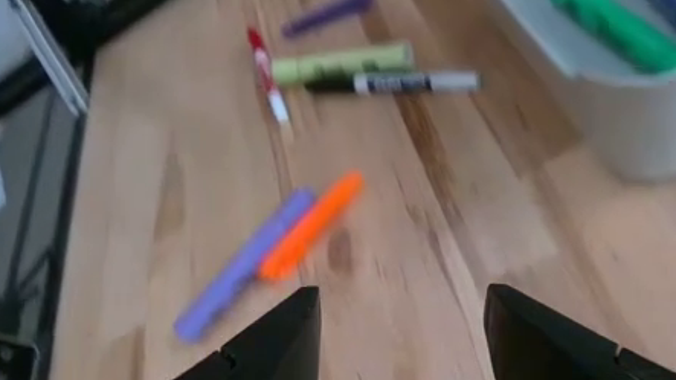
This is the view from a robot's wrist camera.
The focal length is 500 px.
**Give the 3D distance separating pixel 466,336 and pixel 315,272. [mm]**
My estimate is 102 mm.

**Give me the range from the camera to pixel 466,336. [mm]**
The depth is 234 mm.

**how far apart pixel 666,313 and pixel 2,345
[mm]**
Around 410 mm.

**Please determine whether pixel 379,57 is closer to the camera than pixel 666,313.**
No

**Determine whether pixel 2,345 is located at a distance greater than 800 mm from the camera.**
No

